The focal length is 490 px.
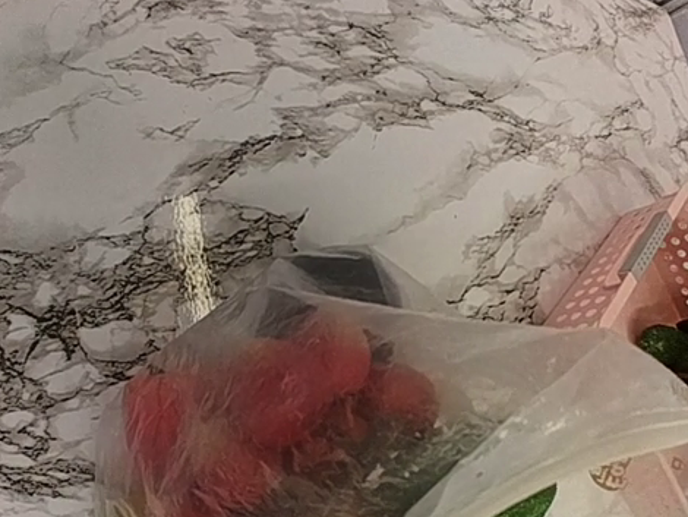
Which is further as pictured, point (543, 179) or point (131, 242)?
point (543, 179)

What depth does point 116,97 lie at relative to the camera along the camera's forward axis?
0.913 ft

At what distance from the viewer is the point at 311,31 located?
33.5 centimetres

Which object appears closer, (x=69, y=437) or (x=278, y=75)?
(x=69, y=437)

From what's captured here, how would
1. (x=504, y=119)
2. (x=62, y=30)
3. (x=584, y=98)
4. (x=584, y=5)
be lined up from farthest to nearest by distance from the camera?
1. (x=584, y=5)
2. (x=584, y=98)
3. (x=504, y=119)
4. (x=62, y=30)

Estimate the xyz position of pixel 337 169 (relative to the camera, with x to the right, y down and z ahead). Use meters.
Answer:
(-0.005, -0.059, 0.323)

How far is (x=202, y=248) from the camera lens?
28.3 cm

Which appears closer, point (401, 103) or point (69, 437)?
point (69, 437)

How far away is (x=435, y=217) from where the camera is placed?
1.126 feet

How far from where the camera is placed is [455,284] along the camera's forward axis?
0.34 m

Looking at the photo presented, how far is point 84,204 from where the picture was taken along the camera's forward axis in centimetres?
26.2

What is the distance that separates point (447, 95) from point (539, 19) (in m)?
0.17

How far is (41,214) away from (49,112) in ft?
0.21

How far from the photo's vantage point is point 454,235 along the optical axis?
1.137 ft

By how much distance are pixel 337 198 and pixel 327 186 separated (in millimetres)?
10

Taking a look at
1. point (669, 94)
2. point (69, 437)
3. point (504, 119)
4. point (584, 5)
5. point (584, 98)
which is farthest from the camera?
point (669, 94)

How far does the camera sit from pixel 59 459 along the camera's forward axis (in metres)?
0.23

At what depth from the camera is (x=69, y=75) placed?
0.27m

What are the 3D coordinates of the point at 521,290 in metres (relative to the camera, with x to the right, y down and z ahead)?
(0.136, 0.024, 0.360)

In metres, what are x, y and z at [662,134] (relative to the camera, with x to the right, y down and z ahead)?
(0.366, -0.155, 0.483)

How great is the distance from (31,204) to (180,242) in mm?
95

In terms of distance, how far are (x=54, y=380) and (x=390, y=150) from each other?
25.9cm

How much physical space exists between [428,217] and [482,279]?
2.38 inches
